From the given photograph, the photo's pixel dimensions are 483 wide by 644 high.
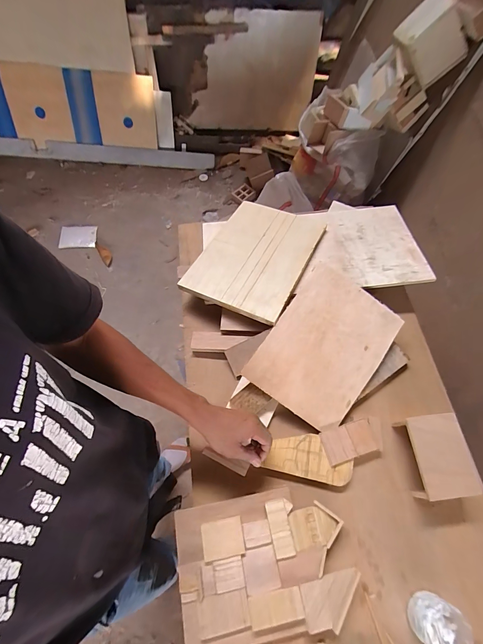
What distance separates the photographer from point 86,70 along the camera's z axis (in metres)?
1.66

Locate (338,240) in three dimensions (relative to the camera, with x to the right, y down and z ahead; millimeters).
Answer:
(234, -192, 712)

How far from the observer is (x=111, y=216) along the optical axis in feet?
5.80

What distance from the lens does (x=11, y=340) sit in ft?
0.74

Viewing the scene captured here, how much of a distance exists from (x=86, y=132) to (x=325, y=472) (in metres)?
2.15

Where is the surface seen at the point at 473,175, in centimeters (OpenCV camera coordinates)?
(64.8, -40.6, 83.1)

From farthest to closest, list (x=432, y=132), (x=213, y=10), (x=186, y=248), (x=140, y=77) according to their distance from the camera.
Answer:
(x=140, y=77), (x=213, y=10), (x=432, y=132), (x=186, y=248)

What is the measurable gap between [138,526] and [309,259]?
0.58 meters

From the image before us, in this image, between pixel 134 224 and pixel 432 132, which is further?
pixel 134 224

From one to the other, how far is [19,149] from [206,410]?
7.190 ft

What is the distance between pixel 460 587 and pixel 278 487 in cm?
32.6

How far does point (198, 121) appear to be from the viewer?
206.9 centimetres

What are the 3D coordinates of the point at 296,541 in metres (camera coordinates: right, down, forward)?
(0.091, 0.360, 0.470)

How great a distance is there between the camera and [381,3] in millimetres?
1170

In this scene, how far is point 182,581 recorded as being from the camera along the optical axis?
0.45 m

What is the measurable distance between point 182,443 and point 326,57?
6.971 ft

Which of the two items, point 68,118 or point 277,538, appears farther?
point 68,118

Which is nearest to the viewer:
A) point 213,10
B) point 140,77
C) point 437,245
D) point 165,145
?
point 437,245

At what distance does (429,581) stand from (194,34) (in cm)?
224.1

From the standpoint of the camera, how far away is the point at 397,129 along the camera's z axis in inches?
42.94

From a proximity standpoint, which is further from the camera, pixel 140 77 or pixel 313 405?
pixel 140 77

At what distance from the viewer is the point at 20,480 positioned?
20.5 cm

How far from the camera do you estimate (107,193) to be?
1825mm
